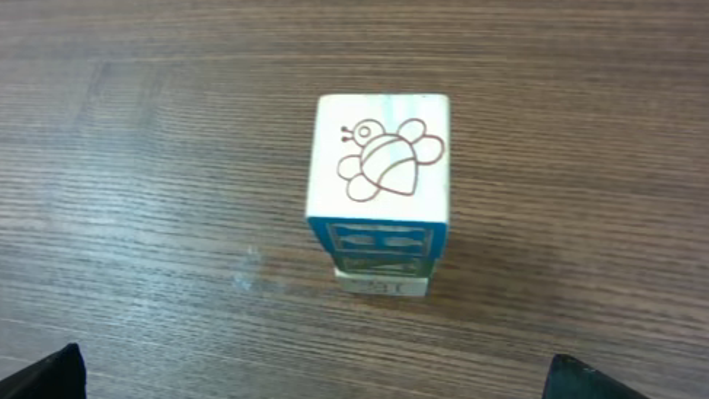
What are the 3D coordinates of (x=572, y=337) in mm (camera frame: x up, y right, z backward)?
(-48, 76, -170)

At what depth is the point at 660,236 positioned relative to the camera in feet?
0.59

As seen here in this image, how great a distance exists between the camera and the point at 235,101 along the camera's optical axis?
0.22 metres

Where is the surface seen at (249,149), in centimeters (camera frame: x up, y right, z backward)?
(2.3, -4.7, -21.0)

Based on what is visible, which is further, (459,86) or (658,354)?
(459,86)

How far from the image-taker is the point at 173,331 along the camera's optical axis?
182 mm

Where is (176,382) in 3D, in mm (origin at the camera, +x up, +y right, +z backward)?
(-70, -68, -175)

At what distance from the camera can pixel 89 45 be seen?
0.799 ft

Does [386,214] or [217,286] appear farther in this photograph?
[217,286]

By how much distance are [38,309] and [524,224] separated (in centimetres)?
20.3

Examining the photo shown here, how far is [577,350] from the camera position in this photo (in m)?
0.17

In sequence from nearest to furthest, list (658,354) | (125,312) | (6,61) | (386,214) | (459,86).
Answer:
1. (386,214)
2. (658,354)
3. (125,312)
4. (459,86)
5. (6,61)

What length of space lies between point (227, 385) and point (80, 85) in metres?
0.17

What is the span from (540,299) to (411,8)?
5.74 inches

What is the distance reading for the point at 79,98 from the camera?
23.0 cm

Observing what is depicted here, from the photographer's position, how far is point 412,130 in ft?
0.35

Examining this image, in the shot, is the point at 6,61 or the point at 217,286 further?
the point at 6,61

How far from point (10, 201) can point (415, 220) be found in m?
0.21

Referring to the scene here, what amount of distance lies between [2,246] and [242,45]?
5.80 inches

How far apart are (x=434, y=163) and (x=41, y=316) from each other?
0.18m

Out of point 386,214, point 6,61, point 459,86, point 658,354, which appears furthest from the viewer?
point 6,61

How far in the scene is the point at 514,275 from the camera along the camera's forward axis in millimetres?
180

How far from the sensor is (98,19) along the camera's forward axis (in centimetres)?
25.0
